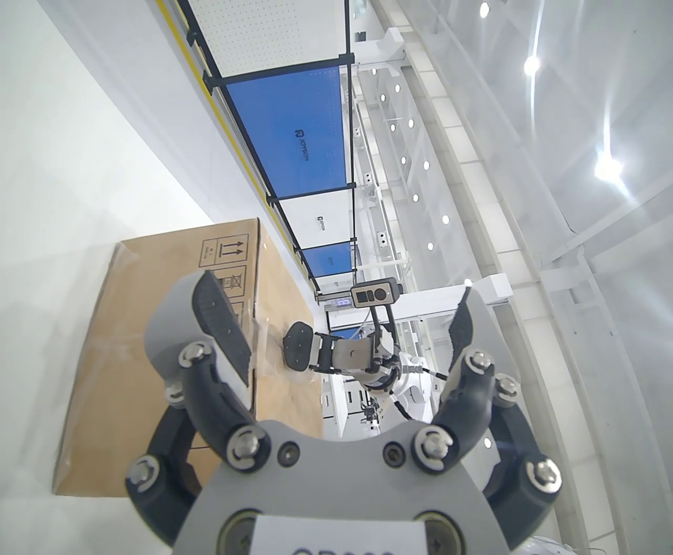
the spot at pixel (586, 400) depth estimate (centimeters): 433.1
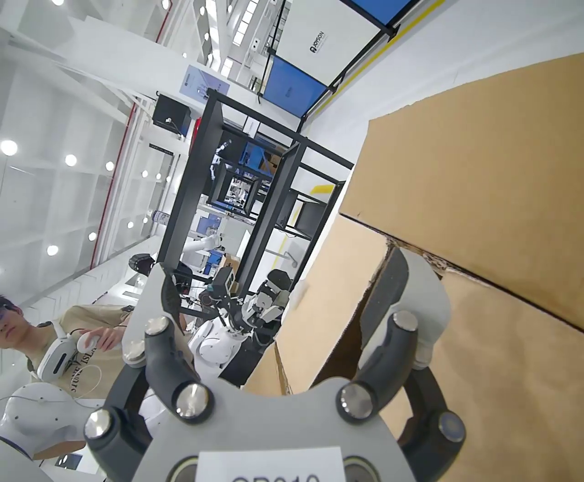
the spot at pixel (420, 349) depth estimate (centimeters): 7.6
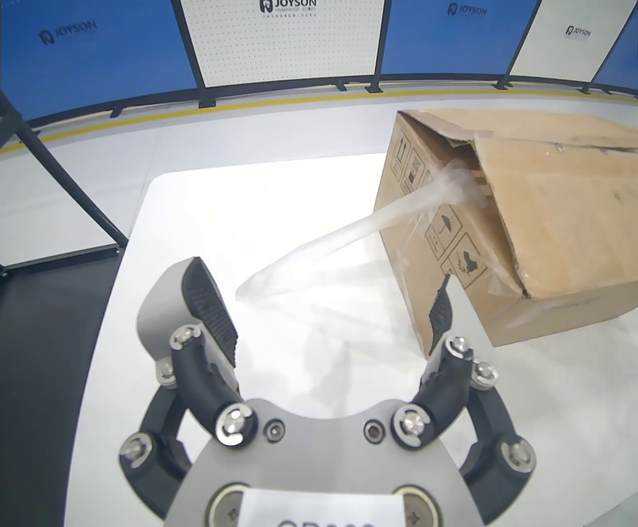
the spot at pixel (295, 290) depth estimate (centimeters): 31.9
